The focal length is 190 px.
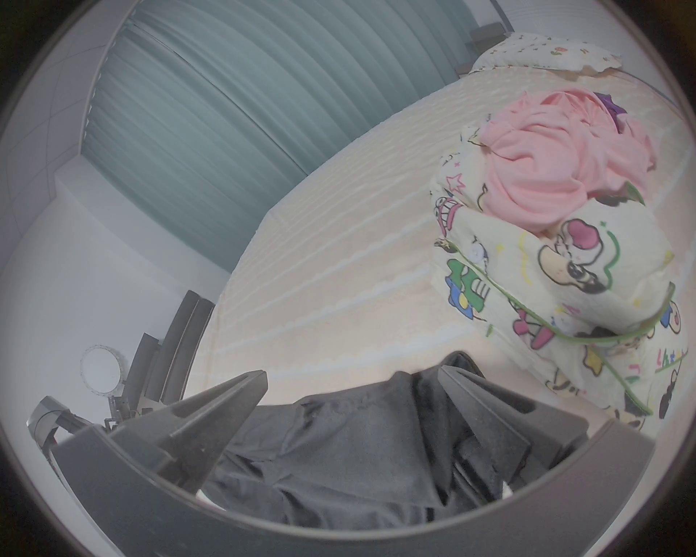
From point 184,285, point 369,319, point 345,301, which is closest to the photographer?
point 369,319

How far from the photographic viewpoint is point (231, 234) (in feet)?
5.911

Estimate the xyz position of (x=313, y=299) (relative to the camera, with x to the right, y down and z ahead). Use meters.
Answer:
(-0.054, 0.033, 0.297)

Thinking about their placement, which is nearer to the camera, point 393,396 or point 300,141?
point 393,396

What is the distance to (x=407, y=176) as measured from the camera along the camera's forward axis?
1.083ft

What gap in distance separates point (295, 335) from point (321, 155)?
1377 mm

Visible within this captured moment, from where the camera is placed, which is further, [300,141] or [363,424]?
[300,141]

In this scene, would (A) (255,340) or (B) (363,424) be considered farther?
(A) (255,340)

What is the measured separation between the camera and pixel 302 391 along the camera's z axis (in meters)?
0.207

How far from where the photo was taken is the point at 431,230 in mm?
220

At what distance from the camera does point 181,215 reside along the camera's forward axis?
1.532 metres

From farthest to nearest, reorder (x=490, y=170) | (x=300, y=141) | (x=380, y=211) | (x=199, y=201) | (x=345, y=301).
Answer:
1. (x=199, y=201)
2. (x=300, y=141)
3. (x=380, y=211)
4. (x=345, y=301)
5. (x=490, y=170)

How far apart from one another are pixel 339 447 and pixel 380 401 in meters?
0.061

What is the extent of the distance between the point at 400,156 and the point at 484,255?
0.403 m

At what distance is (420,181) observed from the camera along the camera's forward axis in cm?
29.4

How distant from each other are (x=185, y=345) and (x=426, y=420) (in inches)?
85.56

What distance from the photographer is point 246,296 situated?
52.5cm

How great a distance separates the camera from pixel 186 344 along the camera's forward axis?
1.429 metres

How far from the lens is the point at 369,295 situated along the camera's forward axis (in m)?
0.231

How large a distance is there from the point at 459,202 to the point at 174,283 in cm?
246.3

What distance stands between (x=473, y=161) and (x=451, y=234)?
8.1 cm

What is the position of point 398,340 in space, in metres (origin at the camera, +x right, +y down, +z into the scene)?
(0.049, 0.060, 0.174)

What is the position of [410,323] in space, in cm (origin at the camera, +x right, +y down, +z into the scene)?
(6.2, 4.4, 17.6)
